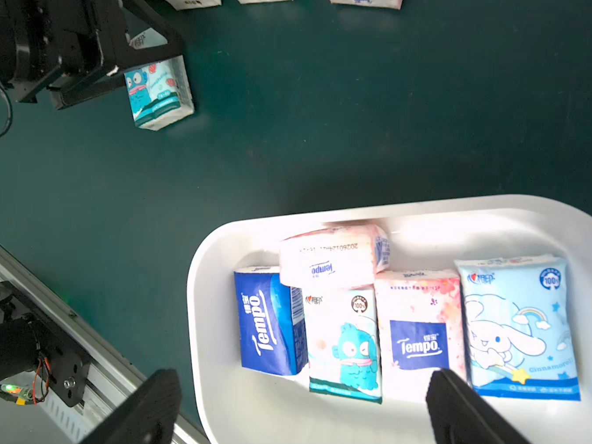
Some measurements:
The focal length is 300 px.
> Relative to the light blue packet near x=519, y=325, is the pale pink packet near x=332, y=255 on the left or the right in the image?
a. right
b. left
b
> vertically in the picture, does the dark blue packet near x=268, y=325 go down or up to reach the pale pink packet near x=332, y=255?
a. down
b. up
b
> Is the gripper located left or right of the dark blue packet near x=268, y=325 in the camera view?
a. right
b. left
a
> Which way across the photo must the cartoon-fish packet near x=346, y=343 be dragged so that it reaches the light blue packet near x=519, y=325? Choose right or left.
a. right
b. left
a
